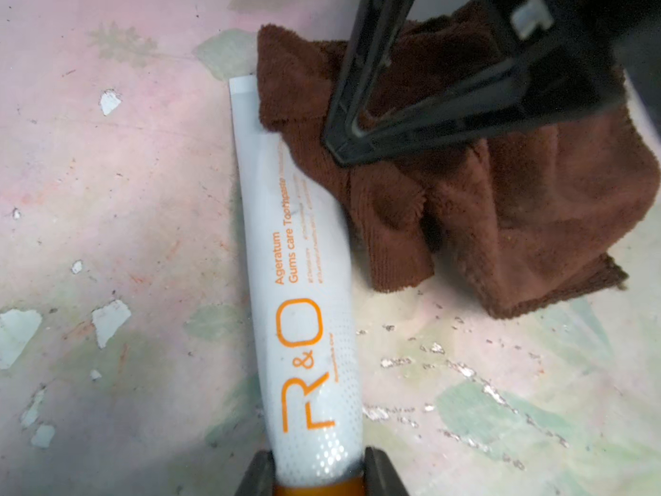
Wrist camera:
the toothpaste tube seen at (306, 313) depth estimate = 10cm
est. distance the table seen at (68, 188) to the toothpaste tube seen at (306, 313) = 11cm
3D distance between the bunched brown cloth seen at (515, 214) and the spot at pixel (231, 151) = 11cm
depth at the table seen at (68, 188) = 13cm
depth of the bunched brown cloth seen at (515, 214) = 12cm
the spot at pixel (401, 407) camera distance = 11cm
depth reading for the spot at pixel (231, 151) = 14cm
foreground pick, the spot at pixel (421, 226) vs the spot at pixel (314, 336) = the spot at pixel (314, 336)
